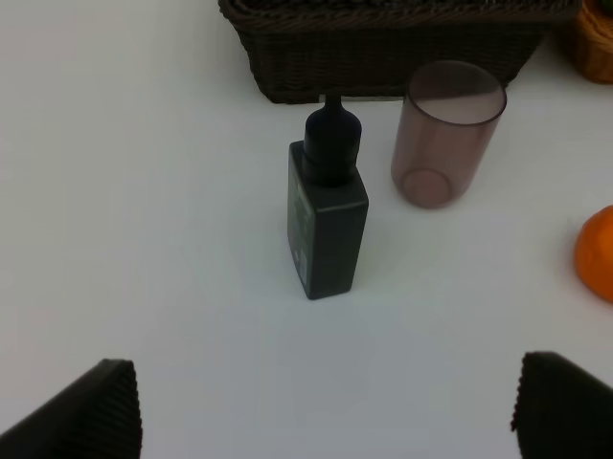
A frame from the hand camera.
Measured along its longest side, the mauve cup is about 4.5 in.
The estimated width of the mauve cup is 2.6 in.
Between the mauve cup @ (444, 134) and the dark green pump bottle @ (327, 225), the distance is 4.4 in.
